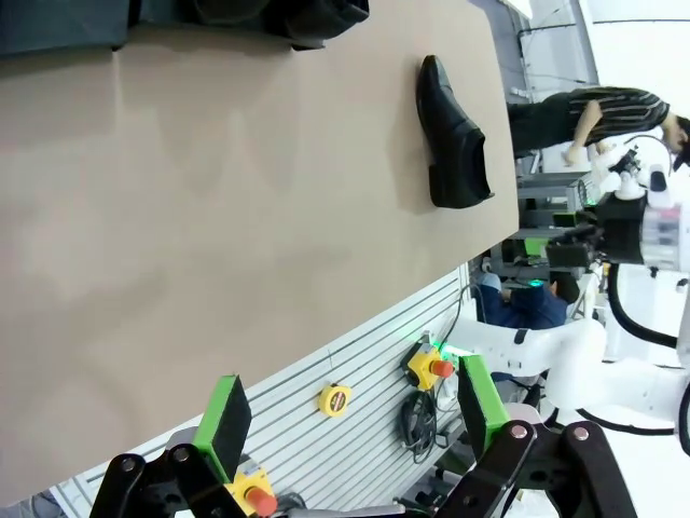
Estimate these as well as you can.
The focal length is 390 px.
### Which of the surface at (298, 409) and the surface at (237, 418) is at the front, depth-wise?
surface at (237, 418)

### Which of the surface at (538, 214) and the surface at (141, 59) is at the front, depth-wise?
surface at (141, 59)

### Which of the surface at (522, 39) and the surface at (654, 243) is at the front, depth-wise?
surface at (654, 243)

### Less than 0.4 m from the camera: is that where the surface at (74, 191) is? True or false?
true

